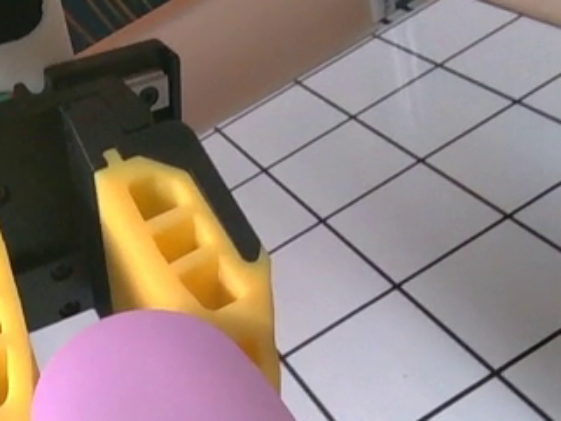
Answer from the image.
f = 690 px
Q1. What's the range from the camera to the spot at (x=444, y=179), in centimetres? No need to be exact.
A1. roughly 59 centimetres

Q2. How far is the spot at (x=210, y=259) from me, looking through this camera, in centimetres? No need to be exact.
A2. roughly 14 centimetres

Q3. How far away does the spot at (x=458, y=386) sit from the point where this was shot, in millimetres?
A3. roughly 447 millimetres

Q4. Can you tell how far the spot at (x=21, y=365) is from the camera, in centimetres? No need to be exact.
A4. roughly 12 centimetres

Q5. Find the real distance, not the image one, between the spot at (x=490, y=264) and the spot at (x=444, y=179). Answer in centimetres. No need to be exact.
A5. roughly 10 centimetres

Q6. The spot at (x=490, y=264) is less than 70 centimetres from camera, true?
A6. yes

